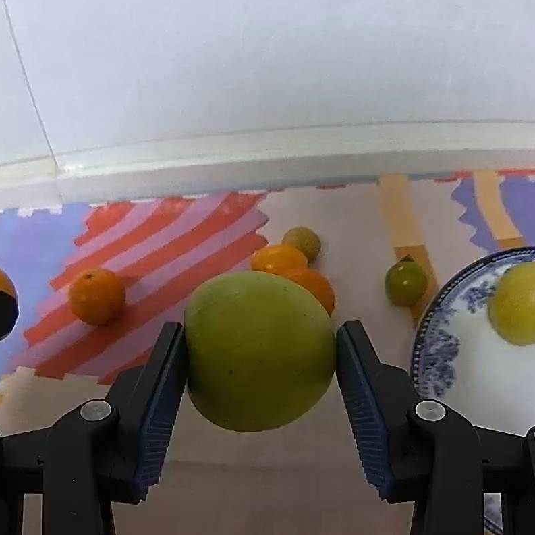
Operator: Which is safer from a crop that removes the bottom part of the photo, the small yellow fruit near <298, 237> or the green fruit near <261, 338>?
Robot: the small yellow fruit
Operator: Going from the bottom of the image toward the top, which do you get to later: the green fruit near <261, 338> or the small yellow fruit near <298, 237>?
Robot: the small yellow fruit
